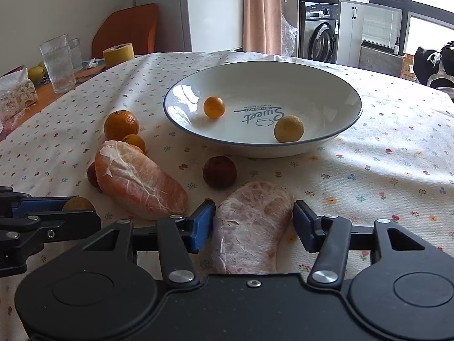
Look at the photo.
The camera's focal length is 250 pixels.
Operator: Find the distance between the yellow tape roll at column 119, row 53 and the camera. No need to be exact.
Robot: Approximately 0.49m.
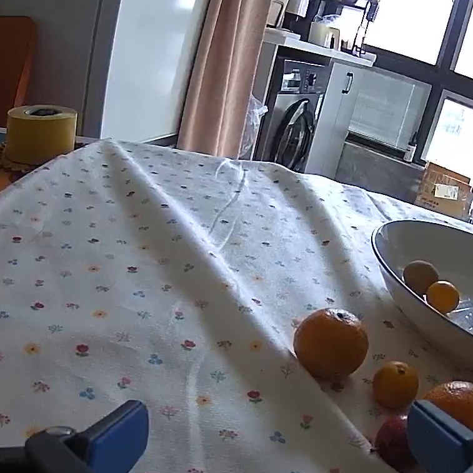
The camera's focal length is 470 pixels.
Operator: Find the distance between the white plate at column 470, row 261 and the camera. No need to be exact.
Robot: Approximately 0.40m.
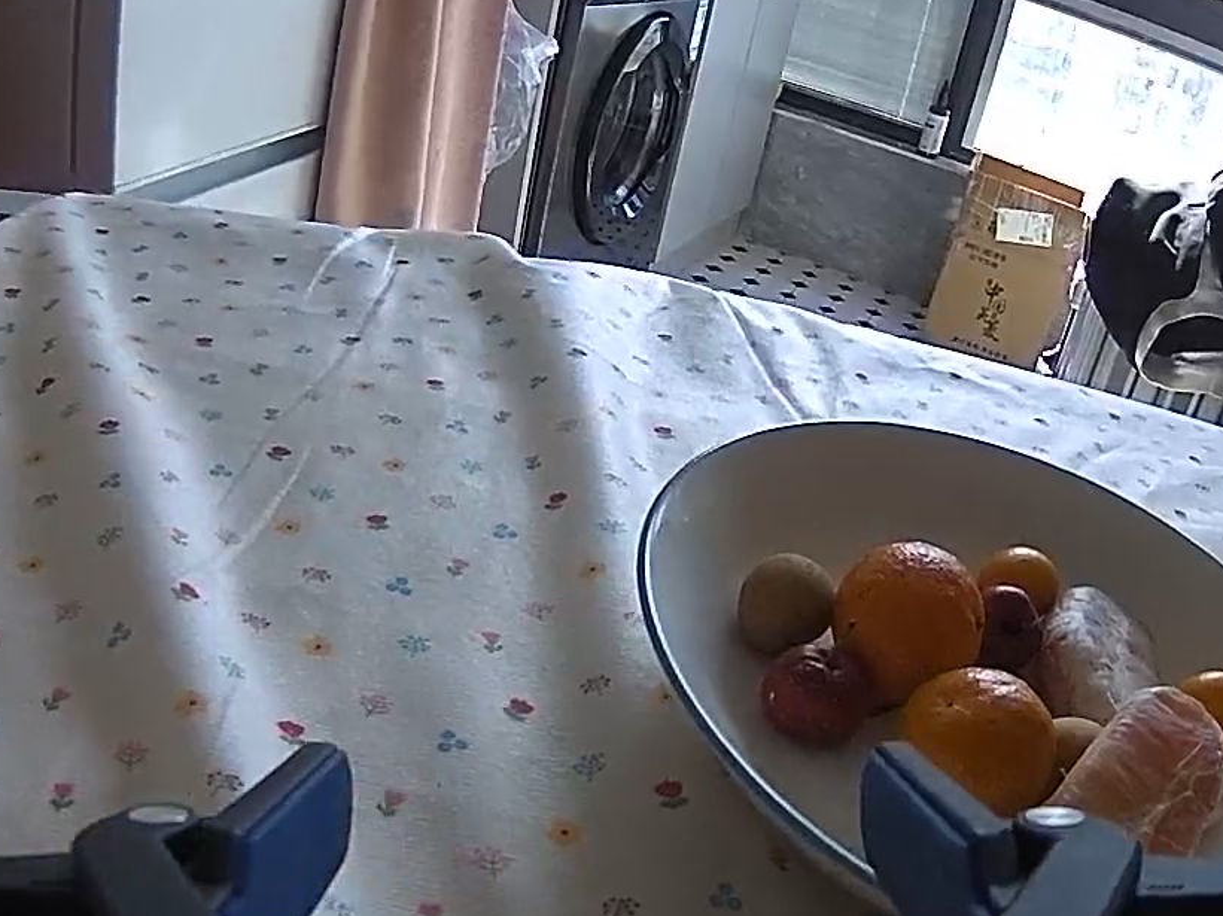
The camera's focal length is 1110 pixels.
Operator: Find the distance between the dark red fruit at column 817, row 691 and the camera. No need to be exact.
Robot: Approximately 0.26m.
